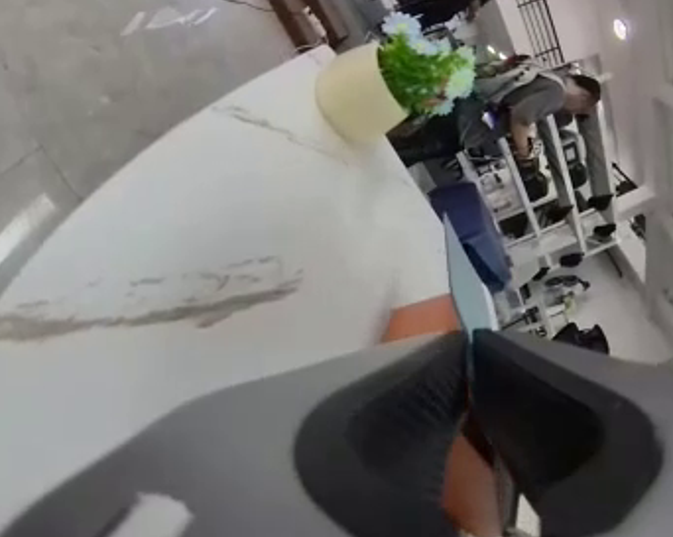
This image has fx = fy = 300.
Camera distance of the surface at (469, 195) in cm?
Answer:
201.0
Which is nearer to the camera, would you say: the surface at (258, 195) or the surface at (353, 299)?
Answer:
surface at (258, 195)
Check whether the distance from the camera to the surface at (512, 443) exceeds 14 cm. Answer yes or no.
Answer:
No.
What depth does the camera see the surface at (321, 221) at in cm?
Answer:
26.5
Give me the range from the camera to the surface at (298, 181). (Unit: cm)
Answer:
25.2
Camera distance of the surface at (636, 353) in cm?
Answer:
328.5
